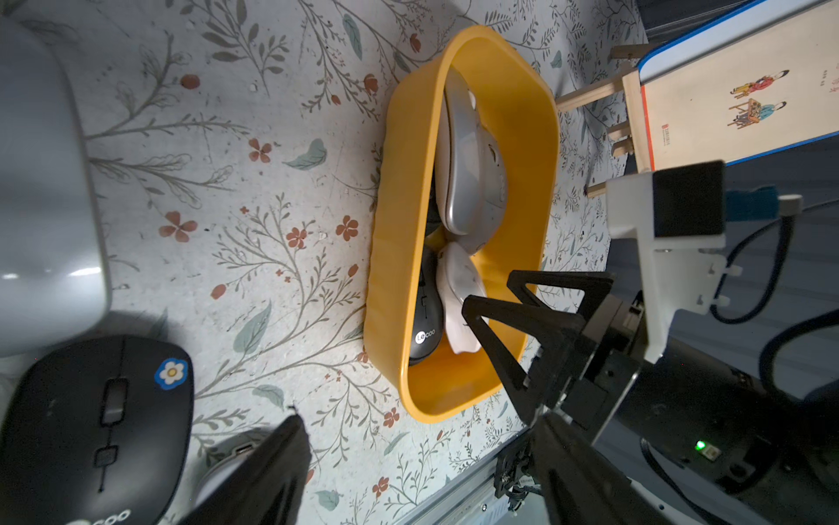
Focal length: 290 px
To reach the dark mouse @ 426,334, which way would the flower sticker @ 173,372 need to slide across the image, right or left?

Right

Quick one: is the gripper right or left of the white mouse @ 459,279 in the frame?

Left

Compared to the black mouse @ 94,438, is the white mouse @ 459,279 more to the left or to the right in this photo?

Right

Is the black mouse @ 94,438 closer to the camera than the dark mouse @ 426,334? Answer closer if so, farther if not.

Closer

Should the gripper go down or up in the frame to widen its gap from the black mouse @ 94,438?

Up

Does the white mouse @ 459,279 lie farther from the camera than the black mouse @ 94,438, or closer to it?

Farther

